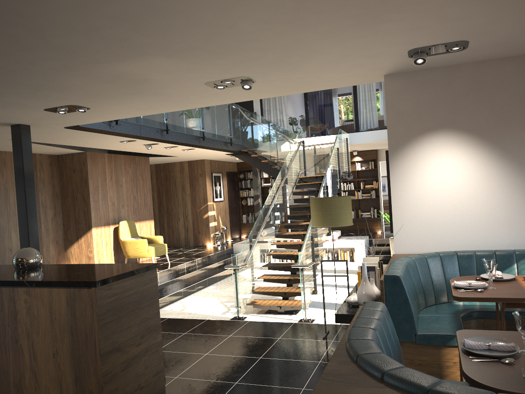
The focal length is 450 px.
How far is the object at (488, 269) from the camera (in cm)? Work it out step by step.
Edges: (493, 258), (491, 285)
Real span: about 22.4 cm
Apparent span = sqrt((493 - 491)^2 + (285 - 258)^2) = 27 px
Depth = focal length * real span / apparent span = 450 * 22.4 / 27 = 373.3 cm
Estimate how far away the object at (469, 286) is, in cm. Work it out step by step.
Edges: (452, 285), (487, 285)
Real span: about 28.2 cm
Apparent span = 487 - 452 = 35 px
Depth = focal length * real span / apparent span = 450 * 28.2 / 35 = 362.6 cm
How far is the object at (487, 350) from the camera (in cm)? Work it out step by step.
Edges: (461, 346), (519, 351)
Real span: about 29.5 cm
Apparent span = sqrt((519 - 461)^2 + (351 - 346)^2) = 58 px
Depth = focal length * real span / apparent span = 450 * 29.5 / 58 = 228.9 cm
